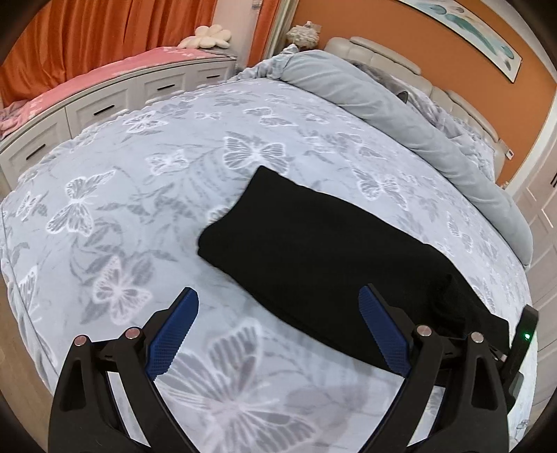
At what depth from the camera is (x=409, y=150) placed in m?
0.72

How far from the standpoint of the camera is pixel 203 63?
3.919 ft

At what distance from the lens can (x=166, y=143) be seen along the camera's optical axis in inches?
12.98

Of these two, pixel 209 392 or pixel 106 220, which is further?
pixel 106 220

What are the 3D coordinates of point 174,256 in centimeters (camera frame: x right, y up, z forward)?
(-11.1, -3.3, 21.2)

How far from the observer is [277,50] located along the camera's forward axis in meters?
1.43

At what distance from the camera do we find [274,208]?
0.906 feet

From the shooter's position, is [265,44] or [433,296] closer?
[433,296]

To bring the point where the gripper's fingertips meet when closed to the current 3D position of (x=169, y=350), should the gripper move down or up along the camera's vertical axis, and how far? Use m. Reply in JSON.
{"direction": "down", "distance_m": 0.018}

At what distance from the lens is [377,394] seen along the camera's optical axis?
0.16 m

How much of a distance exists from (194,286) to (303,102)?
2.336 feet

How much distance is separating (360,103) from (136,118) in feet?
2.67

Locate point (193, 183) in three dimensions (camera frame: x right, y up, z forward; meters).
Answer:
(-0.119, 0.061, 0.286)

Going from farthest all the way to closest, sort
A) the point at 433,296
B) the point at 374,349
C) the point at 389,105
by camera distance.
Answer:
the point at 389,105 > the point at 433,296 > the point at 374,349

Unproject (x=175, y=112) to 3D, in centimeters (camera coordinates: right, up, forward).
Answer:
(-24.3, 27.3, 41.8)

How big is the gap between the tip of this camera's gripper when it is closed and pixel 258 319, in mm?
88

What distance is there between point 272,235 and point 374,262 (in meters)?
0.14

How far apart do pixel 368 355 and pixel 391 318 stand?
0.16 metres

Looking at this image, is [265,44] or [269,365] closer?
[269,365]

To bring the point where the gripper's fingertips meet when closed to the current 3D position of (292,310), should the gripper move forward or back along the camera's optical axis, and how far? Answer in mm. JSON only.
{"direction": "forward", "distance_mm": 73}

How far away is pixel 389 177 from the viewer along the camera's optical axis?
1.543 ft

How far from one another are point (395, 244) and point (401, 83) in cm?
126.5

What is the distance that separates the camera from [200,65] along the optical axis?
1.19 meters

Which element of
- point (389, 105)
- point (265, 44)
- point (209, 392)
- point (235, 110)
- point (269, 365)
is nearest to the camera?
point (209, 392)

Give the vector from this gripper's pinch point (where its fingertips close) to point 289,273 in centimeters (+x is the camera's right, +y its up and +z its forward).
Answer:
(1.3, -1.5, 9.6)

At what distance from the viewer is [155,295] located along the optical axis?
180mm

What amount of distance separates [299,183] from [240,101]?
37.1 centimetres
